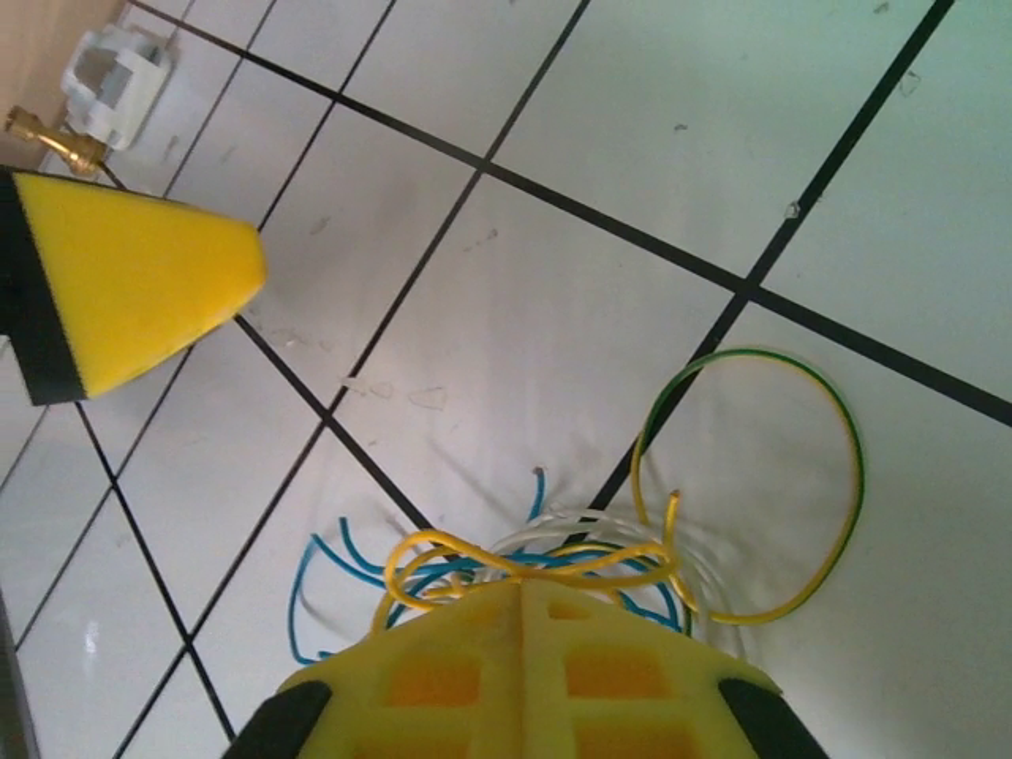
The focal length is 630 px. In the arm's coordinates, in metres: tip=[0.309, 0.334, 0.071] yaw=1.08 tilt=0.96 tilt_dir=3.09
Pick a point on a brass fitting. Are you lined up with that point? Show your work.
Brass fitting: at (83, 151)
Going straight down, the gripper lands at: (654, 617)
Offset right in the picture ~ -0.329 m
Offset up in the picture ~ 0.276 m
Picture right, in the arm's axes = (cos(yaw), sin(yaw)) = (cos(1.08), sin(1.08)) = (0.471, 0.882)
Picture up, in the arm's axes = (-sin(yaw), cos(yaw)) = (-0.882, 0.471)
Move = offset right * picture right + offset up * picture up = -0.329 * (0.471, 0.882) + 0.276 * (-0.882, 0.471) = (-0.398, -0.160) m
Goal = tip + move = (0.309, 0.334) + (-0.398, -0.160) = (-0.089, 0.174) m
Distance to move = sqrt((-0.398)**2 + (-0.160)**2) = 0.429 m
Lined up (within 0.02 m)? 0.429 >= 0.02, so no
